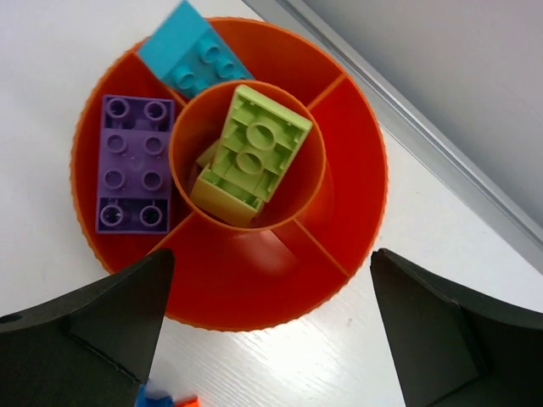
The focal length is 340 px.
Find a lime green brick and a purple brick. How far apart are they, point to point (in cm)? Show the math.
Lime green brick: pixel (263, 136), depth ≈ 13.3 cm
Purple brick: pixel (134, 175), depth ≈ 14.7 cm
Offset across the image ≈ 6.0 cm
Depth offset = 14.7 − 13.3 = 1.4 cm
Straight-line distance = √(offset across the image² + depth offset²) = √(6.0² + 1.4²) = 6.2 cm
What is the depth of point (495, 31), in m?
0.228
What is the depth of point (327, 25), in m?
0.297
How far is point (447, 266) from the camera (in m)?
0.281
